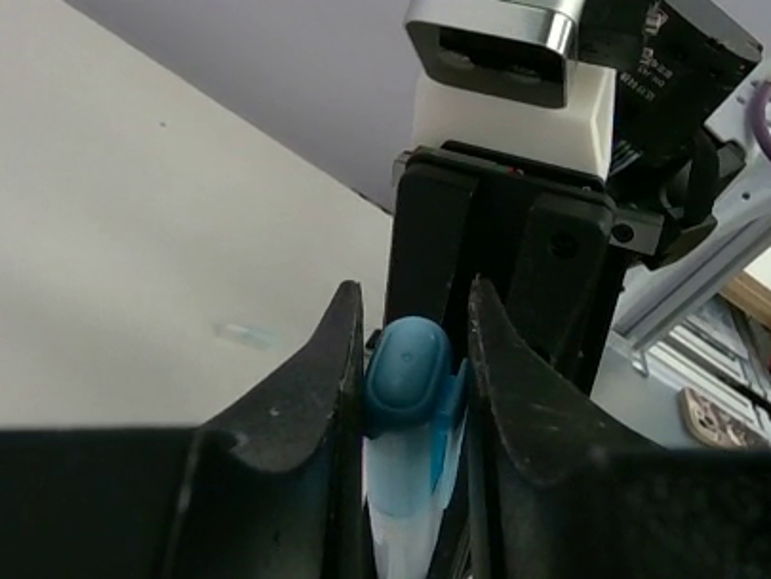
How far is the slim light blue pen at (412, 387) from my fingertips? Answer in m. Round it. Digits only.
Answer: 0.02
